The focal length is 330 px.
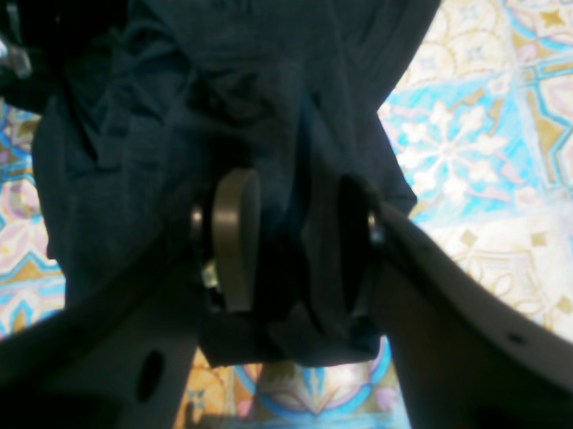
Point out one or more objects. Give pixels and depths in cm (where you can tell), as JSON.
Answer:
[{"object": "patterned table", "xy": [566, 120], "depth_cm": 17.5}, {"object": "t-shirt", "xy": [148, 120]}]

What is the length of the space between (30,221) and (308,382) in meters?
0.20

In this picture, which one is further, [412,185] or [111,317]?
[412,185]

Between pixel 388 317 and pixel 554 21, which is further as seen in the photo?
pixel 554 21

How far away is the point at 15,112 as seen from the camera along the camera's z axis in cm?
24.1

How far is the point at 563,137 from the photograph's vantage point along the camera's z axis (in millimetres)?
173

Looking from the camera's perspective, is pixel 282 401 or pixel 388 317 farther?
pixel 282 401

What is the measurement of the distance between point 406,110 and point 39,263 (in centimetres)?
24.8

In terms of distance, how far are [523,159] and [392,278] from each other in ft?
0.48

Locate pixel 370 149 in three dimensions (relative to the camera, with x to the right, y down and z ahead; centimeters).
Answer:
(4.6, -3.6, 18.0)

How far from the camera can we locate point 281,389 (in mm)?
168

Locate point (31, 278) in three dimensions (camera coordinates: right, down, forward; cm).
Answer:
(-16.1, 4.1, 20.8)

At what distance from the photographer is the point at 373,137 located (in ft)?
0.60

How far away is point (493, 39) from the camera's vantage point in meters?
0.19

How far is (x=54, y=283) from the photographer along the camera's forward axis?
0.20m

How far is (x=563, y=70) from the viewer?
0.18 m

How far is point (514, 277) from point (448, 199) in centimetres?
5.0

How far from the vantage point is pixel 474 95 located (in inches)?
7.38
